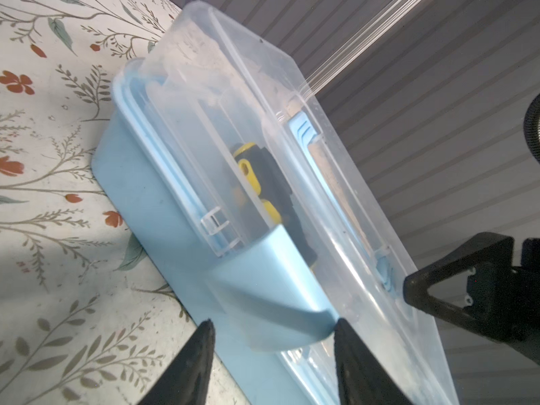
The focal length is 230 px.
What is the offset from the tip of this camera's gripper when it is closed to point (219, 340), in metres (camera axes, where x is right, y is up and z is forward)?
(-0.036, -0.038, 0.065)

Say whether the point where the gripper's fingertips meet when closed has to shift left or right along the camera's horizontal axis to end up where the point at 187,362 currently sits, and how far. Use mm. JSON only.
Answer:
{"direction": "left", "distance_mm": 26}

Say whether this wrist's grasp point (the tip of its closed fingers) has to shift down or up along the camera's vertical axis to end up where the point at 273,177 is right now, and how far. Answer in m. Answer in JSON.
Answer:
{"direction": "up", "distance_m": 0.062}

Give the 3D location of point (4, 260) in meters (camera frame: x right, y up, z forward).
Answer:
(-0.130, -0.026, 0.113)

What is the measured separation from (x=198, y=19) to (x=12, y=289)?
148 millimetres

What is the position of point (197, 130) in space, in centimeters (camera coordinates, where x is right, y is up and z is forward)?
(-3.3, 3.1, 10.5)

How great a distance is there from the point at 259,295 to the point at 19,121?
0.18 m

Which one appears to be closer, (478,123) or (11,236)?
(11,236)

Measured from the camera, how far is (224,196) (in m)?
0.11

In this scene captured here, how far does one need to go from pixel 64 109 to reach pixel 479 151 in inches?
28.67

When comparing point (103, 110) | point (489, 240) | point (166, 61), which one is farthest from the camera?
point (103, 110)

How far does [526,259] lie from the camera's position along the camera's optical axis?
15.0 cm

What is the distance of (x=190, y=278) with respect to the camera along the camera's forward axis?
15.0cm

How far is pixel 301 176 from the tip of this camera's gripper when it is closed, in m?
0.07

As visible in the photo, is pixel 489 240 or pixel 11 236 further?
pixel 489 240

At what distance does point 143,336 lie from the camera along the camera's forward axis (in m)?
0.14

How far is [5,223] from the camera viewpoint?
11.9 cm

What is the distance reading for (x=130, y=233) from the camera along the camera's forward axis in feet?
0.53

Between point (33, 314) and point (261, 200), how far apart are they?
0.12 metres

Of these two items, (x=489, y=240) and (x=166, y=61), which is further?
(x=489, y=240)

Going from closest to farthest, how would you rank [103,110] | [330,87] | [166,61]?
[166,61], [103,110], [330,87]

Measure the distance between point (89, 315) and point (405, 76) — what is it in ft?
2.46

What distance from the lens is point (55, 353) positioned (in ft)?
0.37

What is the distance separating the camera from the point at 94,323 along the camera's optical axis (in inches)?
5.02

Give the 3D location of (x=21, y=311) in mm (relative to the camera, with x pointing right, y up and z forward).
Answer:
(-118, -48, 110)

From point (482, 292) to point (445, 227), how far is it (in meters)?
0.51

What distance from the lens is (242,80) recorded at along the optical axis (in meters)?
0.10
